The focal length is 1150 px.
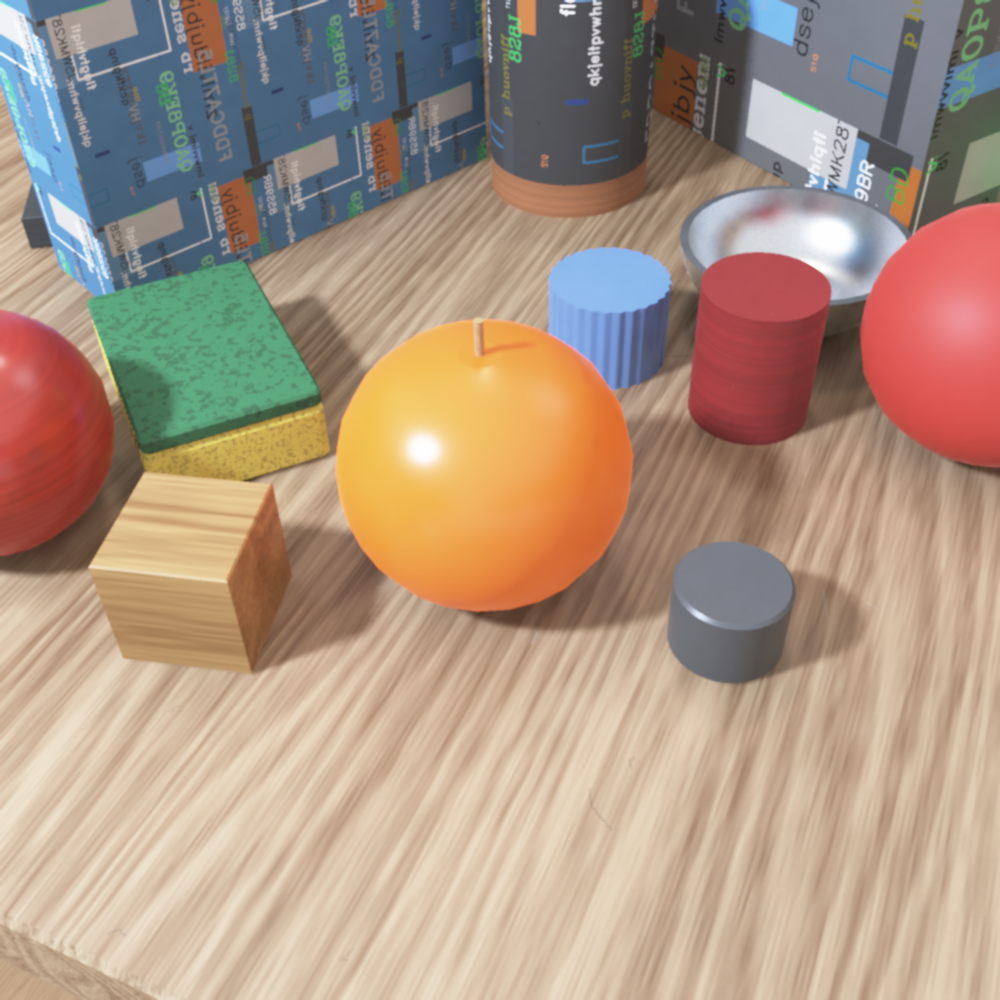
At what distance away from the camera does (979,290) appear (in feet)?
1.053

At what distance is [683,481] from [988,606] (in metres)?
0.096

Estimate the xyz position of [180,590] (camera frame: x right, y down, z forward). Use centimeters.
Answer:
(-8.1, 2.3, 29.3)

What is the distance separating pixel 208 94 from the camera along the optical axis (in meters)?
0.418

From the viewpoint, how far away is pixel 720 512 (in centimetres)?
35.5

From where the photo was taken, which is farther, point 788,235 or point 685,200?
point 685,200

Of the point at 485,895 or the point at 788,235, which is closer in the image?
the point at 485,895

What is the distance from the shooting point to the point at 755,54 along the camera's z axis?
0.493 metres

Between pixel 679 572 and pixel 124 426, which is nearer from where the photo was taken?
pixel 679 572

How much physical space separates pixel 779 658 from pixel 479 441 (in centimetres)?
10.3

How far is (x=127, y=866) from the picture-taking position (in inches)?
10.68

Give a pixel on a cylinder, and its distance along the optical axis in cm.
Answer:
(757, 347), 35.2 cm

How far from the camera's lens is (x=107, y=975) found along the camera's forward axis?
0.835ft

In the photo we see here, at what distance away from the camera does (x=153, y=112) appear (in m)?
0.407

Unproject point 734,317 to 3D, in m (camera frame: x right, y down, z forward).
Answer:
(0.071, -0.055, 0.349)

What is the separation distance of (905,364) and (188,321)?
0.756 ft

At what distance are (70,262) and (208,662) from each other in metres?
0.218

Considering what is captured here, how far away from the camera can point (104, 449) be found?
33.6 cm
